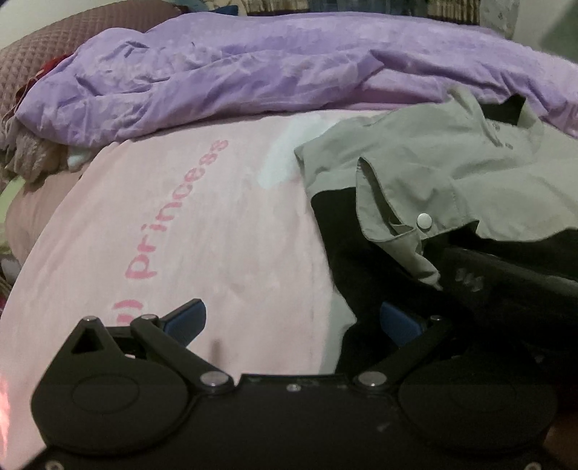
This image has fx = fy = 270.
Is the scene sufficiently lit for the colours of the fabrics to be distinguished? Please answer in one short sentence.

Yes, the scene is lit well enough for the fabric colours to be distinguished.

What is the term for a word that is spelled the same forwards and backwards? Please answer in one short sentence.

Such a word is called a palindrome.

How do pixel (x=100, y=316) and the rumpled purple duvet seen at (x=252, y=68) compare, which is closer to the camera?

Pixel (x=100, y=316)

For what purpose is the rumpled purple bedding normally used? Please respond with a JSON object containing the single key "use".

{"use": "keeping a person warm in bed"}

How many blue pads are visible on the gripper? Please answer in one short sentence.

Two blue pads are visible on the gripper.

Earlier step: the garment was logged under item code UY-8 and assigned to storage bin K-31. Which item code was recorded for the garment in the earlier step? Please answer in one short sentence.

The recorded item code was UY-8.

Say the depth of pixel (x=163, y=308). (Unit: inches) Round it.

Approximately 7 inches

